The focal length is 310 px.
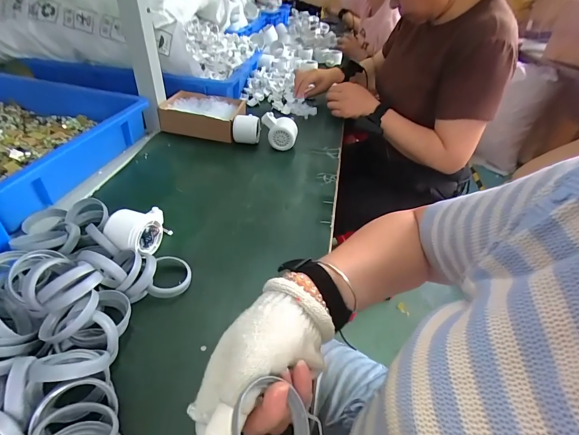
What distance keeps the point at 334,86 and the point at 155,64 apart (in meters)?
0.426

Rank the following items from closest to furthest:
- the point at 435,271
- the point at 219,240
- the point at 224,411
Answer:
the point at 224,411 → the point at 435,271 → the point at 219,240

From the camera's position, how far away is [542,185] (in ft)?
0.729

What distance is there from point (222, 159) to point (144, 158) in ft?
0.519

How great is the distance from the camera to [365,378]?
46.6 cm

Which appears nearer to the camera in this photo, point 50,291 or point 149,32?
point 50,291

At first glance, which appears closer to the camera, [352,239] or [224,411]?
[224,411]

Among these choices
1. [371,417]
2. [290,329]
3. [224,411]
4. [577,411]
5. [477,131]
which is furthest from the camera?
[477,131]

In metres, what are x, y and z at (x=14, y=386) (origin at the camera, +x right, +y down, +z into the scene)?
(-0.225, 0.138, 0.249)

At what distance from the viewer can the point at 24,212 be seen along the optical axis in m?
0.463

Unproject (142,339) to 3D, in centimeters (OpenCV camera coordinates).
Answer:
(-16.6, 13.8, 34.5)

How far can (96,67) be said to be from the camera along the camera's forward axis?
80.2cm

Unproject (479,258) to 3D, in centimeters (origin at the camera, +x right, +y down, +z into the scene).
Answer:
(15.1, 3.3, 24.5)

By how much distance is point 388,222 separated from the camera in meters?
0.368

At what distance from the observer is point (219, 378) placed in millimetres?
229

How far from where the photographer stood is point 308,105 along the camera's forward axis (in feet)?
2.935

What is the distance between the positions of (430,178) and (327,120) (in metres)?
0.338

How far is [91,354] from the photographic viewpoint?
298 mm

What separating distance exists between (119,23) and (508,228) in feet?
3.009

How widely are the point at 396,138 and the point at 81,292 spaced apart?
719mm

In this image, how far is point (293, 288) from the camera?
25.8 centimetres

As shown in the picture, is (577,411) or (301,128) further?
(301,128)

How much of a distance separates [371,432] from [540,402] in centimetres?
17.4
